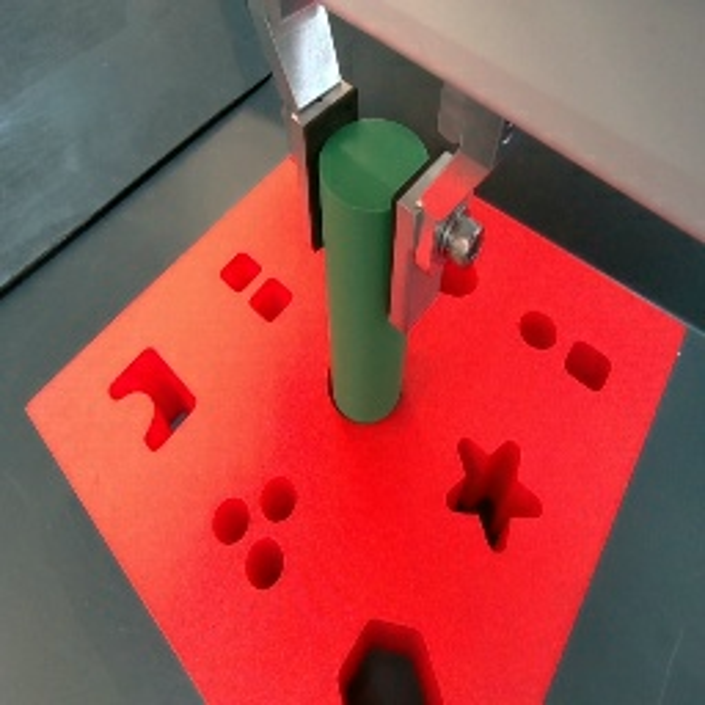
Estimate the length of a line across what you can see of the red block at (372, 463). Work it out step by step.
Actual size ≈ 24.1 cm
Opposite edges: (83, 351), (599, 551)
Size in pixels = √((599 − 83)² + (551 − 351)²) = 553 px
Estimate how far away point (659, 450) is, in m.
0.229
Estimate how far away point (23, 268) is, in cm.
29.6
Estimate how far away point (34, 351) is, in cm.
27.4
